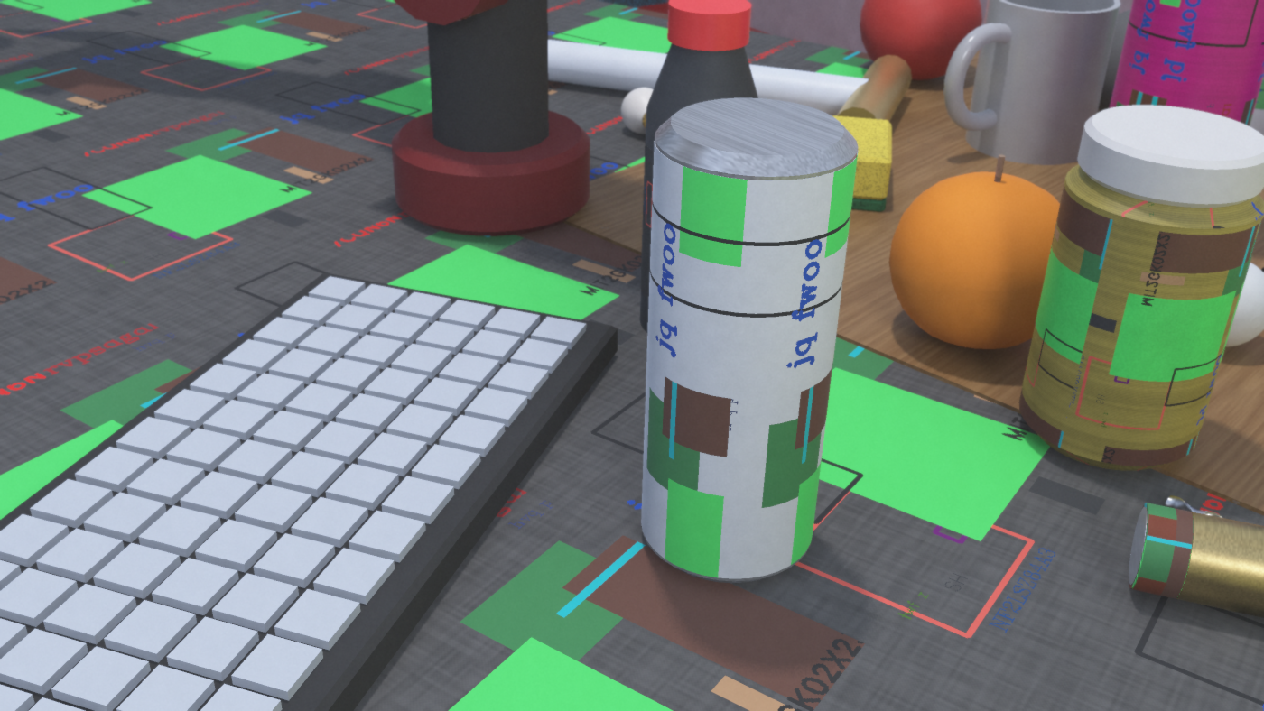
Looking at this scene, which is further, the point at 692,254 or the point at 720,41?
the point at 720,41

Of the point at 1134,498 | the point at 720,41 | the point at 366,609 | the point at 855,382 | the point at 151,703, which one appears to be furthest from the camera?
the point at 855,382

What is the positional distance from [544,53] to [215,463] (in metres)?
0.269

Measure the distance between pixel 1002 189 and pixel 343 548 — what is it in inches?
10.84

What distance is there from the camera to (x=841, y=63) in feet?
2.782

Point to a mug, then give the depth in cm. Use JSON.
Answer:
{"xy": [1033, 78], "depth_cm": 66.1}

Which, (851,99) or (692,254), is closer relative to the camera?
(692,254)

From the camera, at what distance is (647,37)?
893 mm

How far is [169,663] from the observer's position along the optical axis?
0.316 meters

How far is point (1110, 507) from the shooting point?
409mm

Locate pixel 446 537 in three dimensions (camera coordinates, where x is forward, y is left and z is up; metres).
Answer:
(0.364, 0.054, -0.053)

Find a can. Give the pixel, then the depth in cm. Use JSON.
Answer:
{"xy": [741, 331], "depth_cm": 32.5}

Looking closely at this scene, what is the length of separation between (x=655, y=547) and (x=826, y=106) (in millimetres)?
420

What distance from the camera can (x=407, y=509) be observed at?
371 mm

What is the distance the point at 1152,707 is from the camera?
0.331 metres

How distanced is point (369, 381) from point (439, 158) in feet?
0.540

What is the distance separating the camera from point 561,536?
1.275ft

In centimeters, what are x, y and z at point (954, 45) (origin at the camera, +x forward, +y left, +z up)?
(77.6, -20.1, 19.3)

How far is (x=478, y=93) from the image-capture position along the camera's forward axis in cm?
56.5
